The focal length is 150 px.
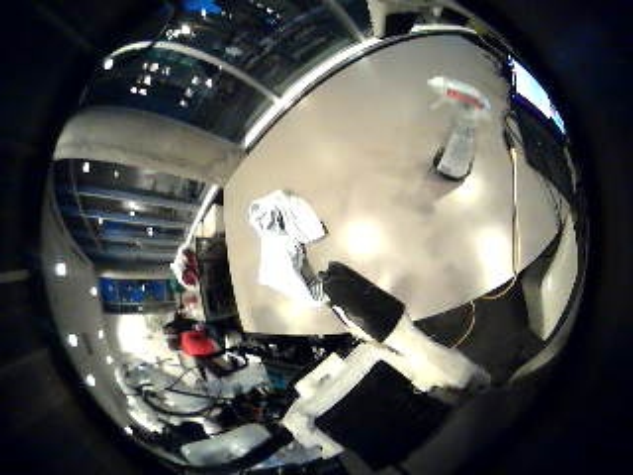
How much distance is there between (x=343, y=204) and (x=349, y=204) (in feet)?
0.060

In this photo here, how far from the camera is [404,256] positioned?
12.10 inches

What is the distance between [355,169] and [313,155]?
0.181 m

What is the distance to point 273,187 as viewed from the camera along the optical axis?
602 mm

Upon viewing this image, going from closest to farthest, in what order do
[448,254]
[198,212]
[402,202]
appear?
[448,254] < [402,202] < [198,212]

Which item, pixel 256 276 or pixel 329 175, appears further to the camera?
pixel 256 276

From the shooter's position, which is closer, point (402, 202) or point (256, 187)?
point (402, 202)

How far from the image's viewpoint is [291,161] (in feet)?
1.828

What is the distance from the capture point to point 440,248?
0.262 m

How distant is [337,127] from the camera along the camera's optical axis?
0.448 m

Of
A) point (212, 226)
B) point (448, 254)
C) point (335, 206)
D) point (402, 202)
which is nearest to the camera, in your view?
point (448, 254)

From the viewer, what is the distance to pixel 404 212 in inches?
12.47

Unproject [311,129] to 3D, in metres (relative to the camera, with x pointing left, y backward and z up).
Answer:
(0.017, -0.514, 0.411)

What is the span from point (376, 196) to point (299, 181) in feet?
0.939

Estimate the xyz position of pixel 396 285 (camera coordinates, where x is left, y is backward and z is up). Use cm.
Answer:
(-18.6, -30.9, -12.0)

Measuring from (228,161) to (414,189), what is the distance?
1.832 m

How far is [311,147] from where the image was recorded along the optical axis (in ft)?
1.660

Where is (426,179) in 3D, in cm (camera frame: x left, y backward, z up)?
(-25.9, -28.9, 12.9)

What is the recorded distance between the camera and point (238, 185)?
31.56 inches

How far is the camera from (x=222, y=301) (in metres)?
2.153

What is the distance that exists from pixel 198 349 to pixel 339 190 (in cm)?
230.5

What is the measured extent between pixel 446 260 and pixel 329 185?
370mm

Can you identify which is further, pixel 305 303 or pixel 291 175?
pixel 291 175
